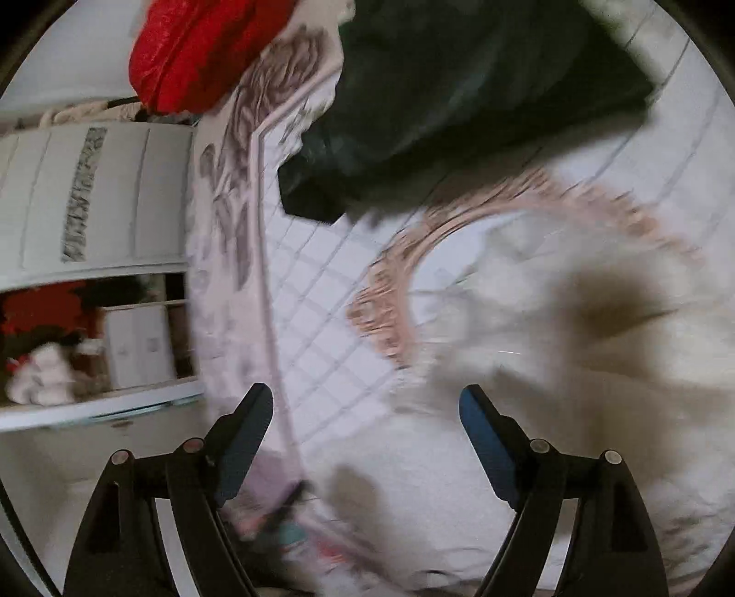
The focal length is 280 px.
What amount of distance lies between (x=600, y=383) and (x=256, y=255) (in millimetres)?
609

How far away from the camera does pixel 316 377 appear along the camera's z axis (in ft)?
1.509

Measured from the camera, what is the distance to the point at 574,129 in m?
0.161

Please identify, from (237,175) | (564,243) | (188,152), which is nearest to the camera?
(564,243)

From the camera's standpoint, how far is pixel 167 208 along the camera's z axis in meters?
1.257

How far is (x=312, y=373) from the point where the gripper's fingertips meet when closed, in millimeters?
359

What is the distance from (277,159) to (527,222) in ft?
1.515

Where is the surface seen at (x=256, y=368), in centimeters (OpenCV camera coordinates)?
(-27.1, 13.3, 62.9)

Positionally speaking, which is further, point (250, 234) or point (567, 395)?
point (250, 234)

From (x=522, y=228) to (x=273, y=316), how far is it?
45.9 cm

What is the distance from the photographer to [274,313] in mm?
527

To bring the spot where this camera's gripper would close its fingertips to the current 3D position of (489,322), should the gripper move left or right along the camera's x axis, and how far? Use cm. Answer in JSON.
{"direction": "right", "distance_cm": 11.6}

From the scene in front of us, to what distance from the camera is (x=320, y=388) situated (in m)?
0.458

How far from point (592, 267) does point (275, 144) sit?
563 millimetres

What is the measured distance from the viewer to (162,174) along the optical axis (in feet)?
3.977

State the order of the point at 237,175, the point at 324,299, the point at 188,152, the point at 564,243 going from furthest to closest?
the point at 188,152
the point at 237,175
the point at 324,299
the point at 564,243

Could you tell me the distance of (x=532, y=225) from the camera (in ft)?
0.708

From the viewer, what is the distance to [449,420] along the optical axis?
30.1 centimetres

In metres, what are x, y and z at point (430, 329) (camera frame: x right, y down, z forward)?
(0.067, 0.019, 0.303)

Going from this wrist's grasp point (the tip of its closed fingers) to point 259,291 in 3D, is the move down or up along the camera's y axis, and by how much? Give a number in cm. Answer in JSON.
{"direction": "up", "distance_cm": 8.0}

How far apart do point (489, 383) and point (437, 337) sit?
0.248 ft

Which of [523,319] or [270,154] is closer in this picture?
[523,319]

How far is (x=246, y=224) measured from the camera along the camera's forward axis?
22.64 inches

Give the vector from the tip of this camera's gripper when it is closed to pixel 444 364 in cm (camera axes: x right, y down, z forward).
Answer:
(8.1, 2.1, 16.7)

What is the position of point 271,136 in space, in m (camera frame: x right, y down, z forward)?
(-0.203, -0.367, 0.478)

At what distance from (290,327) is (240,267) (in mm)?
250

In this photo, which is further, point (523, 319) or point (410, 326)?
point (410, 326)
